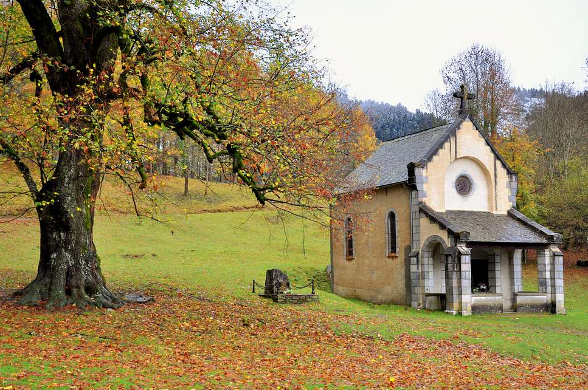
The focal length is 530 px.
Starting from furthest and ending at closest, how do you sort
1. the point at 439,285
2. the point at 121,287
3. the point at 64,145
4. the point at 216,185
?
the point at 216,185 → the point at 439,285 → the point at 121,287 → the point at 64,145

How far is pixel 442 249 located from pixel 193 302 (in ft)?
39.7

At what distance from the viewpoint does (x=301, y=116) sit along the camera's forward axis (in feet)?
48.1

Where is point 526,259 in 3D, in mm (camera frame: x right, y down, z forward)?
(18487, 5107, 42386)

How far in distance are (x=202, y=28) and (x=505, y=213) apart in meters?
18.6

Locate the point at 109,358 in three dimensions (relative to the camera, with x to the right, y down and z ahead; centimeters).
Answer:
(-373, 330, 1062)

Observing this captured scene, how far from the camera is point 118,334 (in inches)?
504

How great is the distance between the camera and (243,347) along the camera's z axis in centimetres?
1287

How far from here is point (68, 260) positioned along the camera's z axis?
15216 mm

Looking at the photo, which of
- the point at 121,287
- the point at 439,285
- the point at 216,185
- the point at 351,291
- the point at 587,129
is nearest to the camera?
the point at 121,287

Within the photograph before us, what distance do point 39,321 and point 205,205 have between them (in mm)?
43025

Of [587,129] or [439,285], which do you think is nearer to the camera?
[439,285]

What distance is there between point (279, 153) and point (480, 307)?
556 inches

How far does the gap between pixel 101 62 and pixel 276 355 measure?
9694mm

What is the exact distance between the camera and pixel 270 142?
1335 centimetres

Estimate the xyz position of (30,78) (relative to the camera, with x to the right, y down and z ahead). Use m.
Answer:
(-8.05, -3.56, 16.13)

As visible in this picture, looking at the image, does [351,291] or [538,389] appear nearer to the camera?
[538,389]

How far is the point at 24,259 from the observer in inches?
1171

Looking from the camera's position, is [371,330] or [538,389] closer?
[538,389]

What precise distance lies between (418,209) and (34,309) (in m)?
16.6

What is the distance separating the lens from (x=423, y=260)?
954 inches

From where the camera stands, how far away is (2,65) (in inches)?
625

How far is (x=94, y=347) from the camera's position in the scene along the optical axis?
11.4 metres
